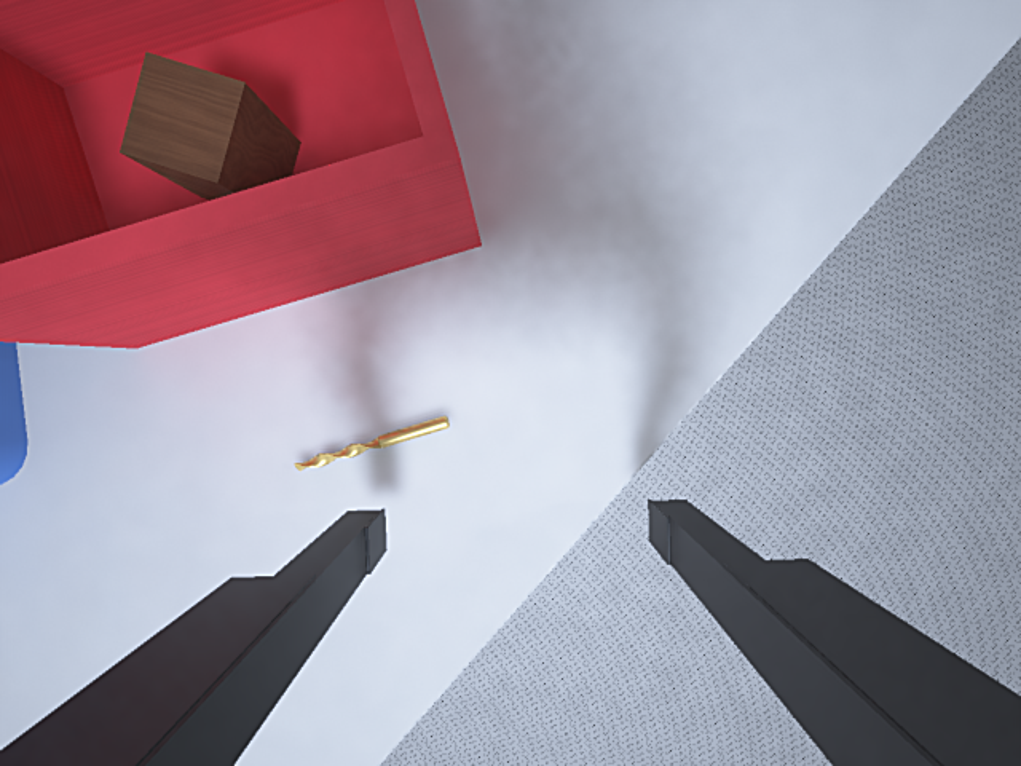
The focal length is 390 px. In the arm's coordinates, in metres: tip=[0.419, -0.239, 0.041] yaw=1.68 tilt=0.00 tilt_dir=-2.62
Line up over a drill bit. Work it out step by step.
Drill bit: at (378, 442)
Spot straight below the gripper: (516, 504)
Gap right in the image ~ -0.061 m
Gap up in the image ~ 0.032 m
Image right, in the arm's axes = (cos(yaw), sin(yaw)) = (cos(1.68), sin(1.68)) = (-0.109, 0.994)
Image up, in the arm's axes = (-sin(yaw), cos(yaw)) = (-0.994, -0.109)
Move = gap right * image right + gap up * image up = -0.061 * (-0.109, 0.994) + 0.032 * (-0.994, -0.109) = (-0.025, -0.064) m
New position = tip + move = (0.419, -0.239) + (-0.025, -0.064) = (0.394, -0.303) m
Length of the move = sqrt((-0.025)**2 + (-0.064)**2) = 0.069 m
Already lined up (within 0.02 m)? 0.069 >= 0.02, so no
